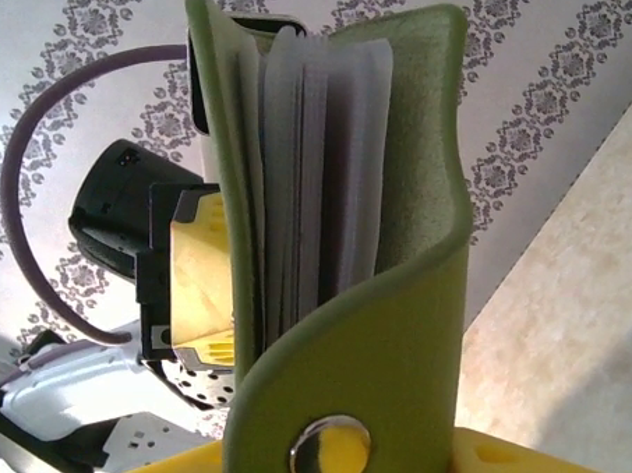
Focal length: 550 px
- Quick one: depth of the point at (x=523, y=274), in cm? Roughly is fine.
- 67 cm
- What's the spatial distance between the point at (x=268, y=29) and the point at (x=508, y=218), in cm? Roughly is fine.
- 63 cm
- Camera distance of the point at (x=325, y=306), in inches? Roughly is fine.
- 3 in
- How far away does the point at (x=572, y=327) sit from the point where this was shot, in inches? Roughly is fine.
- 21 in
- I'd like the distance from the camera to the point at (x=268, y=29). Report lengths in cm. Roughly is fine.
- 19 cm
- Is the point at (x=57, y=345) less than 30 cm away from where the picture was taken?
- No
